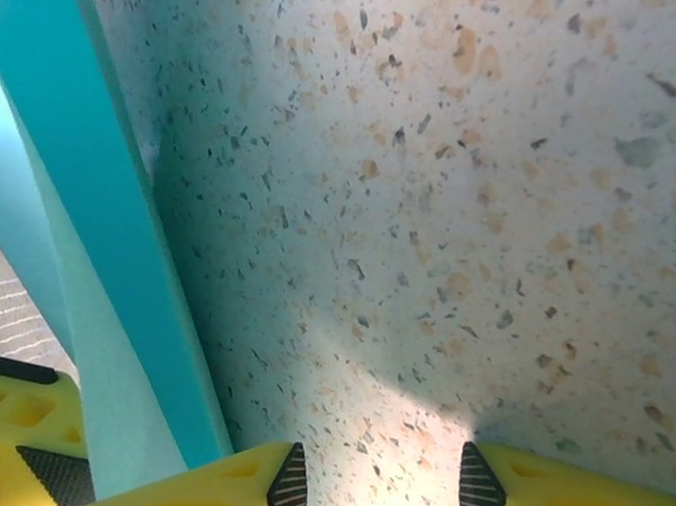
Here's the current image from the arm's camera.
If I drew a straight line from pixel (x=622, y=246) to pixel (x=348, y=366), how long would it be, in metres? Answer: Approximately 0.063 m.
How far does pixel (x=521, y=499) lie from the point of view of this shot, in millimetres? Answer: Approximately 65 mm.
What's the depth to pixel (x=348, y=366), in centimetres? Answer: Approximately 11.0 cm.
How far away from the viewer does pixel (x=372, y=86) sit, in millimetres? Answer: Approximately 84 mm.
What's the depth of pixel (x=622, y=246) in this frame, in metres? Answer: Approximately 0.061 m.
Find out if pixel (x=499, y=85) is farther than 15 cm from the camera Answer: No.
